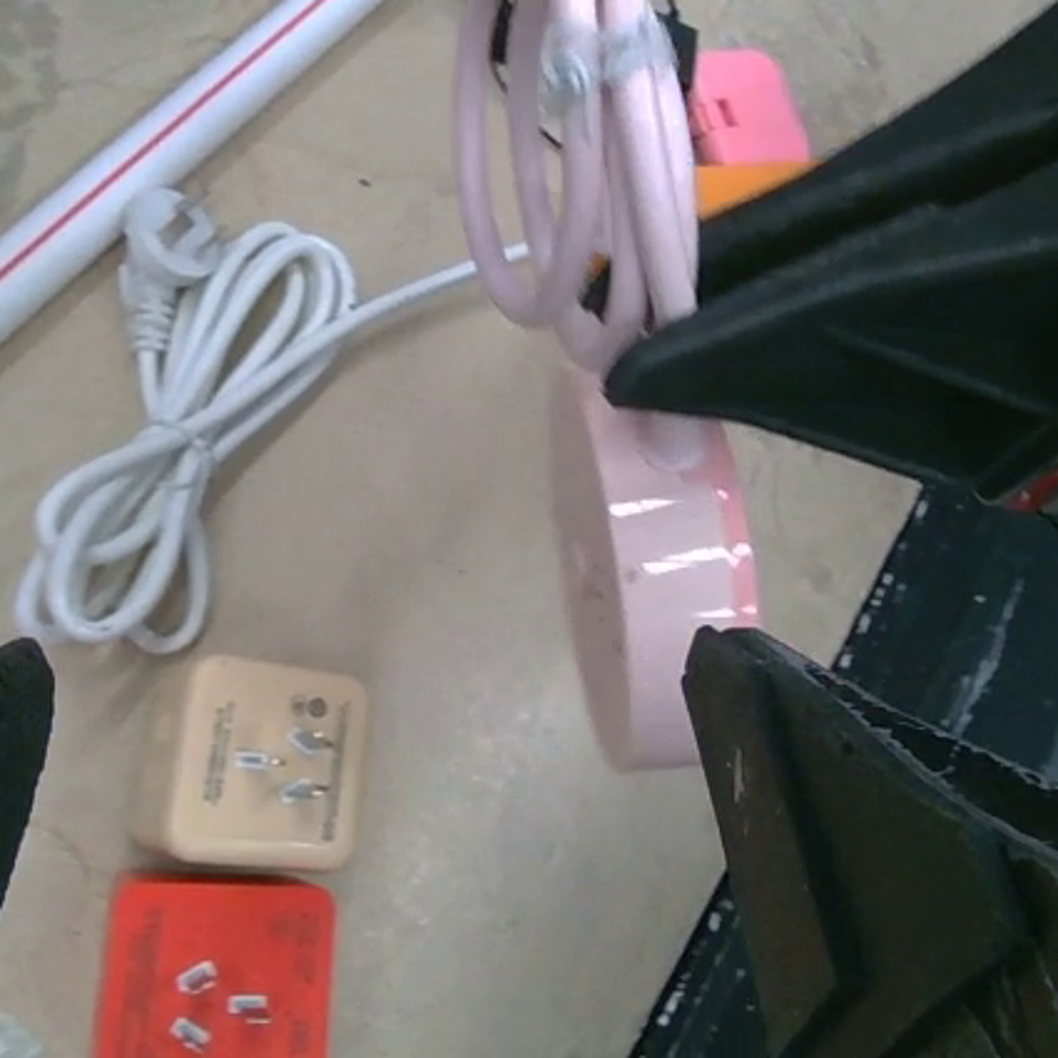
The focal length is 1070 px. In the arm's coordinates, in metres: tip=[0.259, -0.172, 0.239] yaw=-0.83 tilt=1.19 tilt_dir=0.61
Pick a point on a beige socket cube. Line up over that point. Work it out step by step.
Beige socket cube: at (247, 767)
Spot straight below the gripper: (215, 736)
Error right in the picture ≈ 0.010 m
Error up in the picture ≈ -0.008 m
Picture right, in the arm's axes = (cos(yaw), sin(yaw)) = (cos(-0.83), sin(-0.83)) = (0.675, -0.738)
Picture up, in the arm's axes = (-sin(yaw), cos(yaw)) = (0.738, 0.675)
Move = error right × picture right + error up × picture up = 0.010 × (0.675, -0.738) + (-0.008) × (0.738, 0.675) = (0.001, -0.013) m
New position = tip + move = (0.259, -0.172) + (0.001, -0.013) = (0.260, -0.185) m
Distance to move = √(0.001² + (-0.013)²) = 0.013 m
Lined up already (within 0.02 m)? 0.013 < 0.02, so yes
